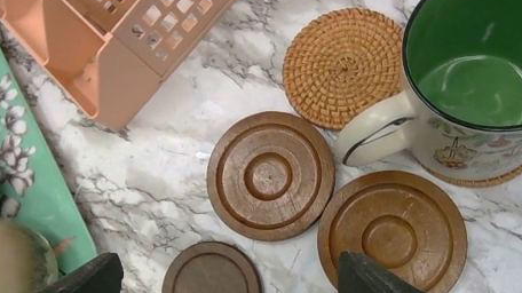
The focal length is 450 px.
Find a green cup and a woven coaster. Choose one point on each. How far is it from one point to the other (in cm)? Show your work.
Green cup: pixel (505, 55), depth: about 32.5 cm
Woven coaster: pixel (341, 58), depth: about 37.9 cm
Offset across the image: about 11.0 cm
Depth offset = 37.9 - 32.5 = 5.4 cm
Distance = sqrt(offset across the image^2 + depth offset^2) = sqrt(11.0^2 + 5.4^2) = 12.3 cm
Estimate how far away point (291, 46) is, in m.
0.393
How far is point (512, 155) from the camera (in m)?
0.268
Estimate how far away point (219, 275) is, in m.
0.380
